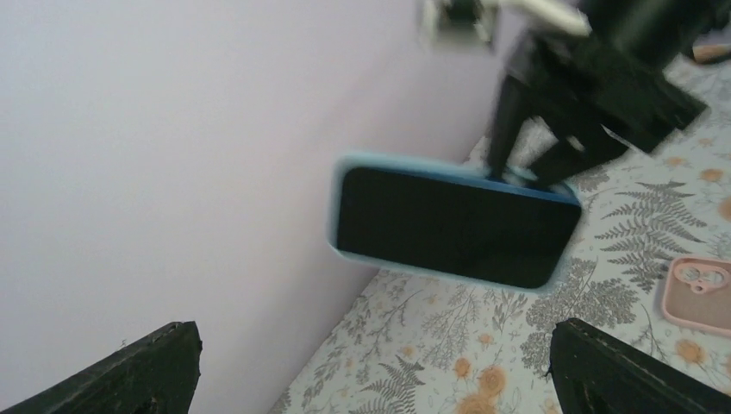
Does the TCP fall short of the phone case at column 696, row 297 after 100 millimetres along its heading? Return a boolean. True
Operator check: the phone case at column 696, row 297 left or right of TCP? Right
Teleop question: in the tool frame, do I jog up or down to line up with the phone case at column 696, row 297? Down
